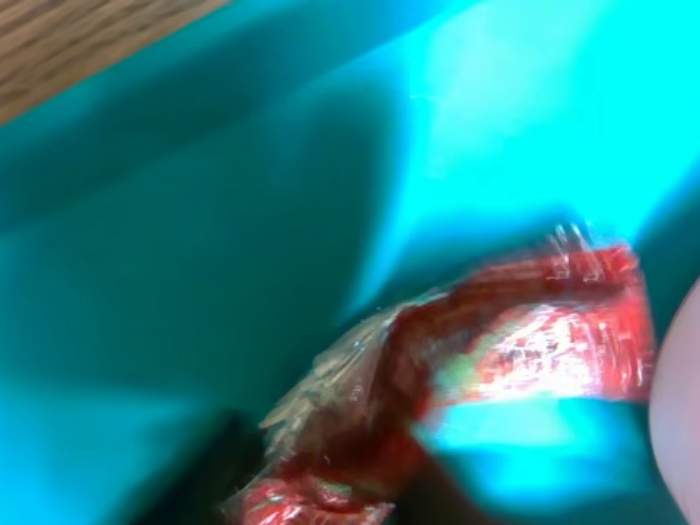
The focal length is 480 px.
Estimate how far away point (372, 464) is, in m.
0.080
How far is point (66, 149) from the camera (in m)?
0.077
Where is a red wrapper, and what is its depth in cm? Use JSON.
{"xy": [535, 330], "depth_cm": 8.9}
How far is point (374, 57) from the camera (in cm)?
8.2
